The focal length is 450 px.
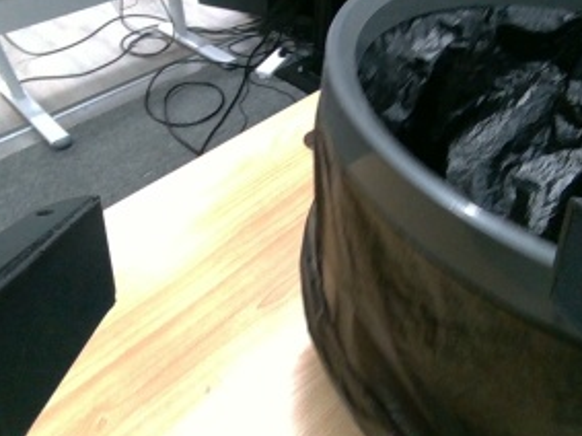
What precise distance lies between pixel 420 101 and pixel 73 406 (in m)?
0.347

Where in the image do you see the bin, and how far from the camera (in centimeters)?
(443, 241), 13.8 centimeters

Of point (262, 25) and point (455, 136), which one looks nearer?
point (455, 136)

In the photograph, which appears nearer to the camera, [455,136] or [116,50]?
[455,136]

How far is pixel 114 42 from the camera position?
2062 millimetres

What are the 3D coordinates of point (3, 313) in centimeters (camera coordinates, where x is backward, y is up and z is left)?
(-6.1, -1.3, 3.9)

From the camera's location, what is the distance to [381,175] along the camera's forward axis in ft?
0.493

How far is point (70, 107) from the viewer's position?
1705mm

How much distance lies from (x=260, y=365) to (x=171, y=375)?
7.4cm

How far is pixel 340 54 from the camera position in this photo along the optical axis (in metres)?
0.181

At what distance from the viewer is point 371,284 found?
178 mm

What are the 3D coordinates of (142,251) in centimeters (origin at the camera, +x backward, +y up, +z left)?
(-46.2, -3.5, 15.2)

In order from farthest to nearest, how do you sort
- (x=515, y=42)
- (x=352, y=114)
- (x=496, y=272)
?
(x=515, y=42)
(x=352, y=114)
(x=496, y=272)

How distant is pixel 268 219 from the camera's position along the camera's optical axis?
0.494 m

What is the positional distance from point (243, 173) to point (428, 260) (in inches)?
16.37

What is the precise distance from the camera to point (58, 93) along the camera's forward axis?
1.775m

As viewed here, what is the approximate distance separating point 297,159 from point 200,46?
1.649 metres

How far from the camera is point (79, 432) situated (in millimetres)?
344
